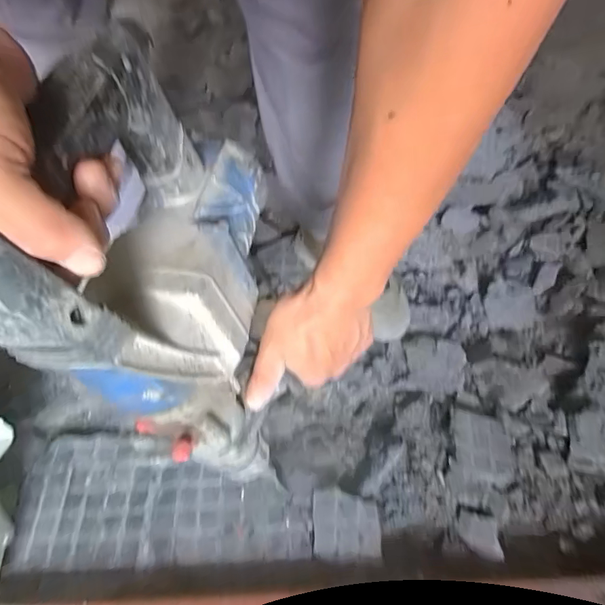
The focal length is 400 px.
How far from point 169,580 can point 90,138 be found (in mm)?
492

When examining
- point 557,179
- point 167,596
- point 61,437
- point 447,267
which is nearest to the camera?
point 167,596

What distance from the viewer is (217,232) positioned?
286mm

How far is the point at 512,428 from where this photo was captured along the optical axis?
553 millimetres

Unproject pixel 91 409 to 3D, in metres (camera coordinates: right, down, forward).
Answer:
(-0.317, 0.161, 0.605)

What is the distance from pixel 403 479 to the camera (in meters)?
0.534

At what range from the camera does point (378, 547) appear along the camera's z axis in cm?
48.3

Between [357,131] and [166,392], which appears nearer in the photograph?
[357,131]

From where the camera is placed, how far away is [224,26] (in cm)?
119.2

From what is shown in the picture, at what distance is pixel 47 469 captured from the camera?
0.542m

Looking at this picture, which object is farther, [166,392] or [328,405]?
[328,405]

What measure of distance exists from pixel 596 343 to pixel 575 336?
4.6cm

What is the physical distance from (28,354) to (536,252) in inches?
30.32

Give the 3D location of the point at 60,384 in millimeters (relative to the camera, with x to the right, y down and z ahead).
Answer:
(-383, 129, 635)

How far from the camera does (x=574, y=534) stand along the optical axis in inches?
19.61

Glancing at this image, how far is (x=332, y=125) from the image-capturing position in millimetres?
523

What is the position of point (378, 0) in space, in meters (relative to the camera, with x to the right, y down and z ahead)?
(0.034, -0.137, 0.183)

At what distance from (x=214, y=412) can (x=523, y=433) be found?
46.1 centimetres

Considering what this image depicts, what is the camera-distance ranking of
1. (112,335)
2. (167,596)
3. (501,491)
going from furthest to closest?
(501,491) → (167,596) → (112,335)

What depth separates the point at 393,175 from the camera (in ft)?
0.706

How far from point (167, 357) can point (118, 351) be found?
0.040 m

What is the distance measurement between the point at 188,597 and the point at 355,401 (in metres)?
0.308

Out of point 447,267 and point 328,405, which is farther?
point 447,267
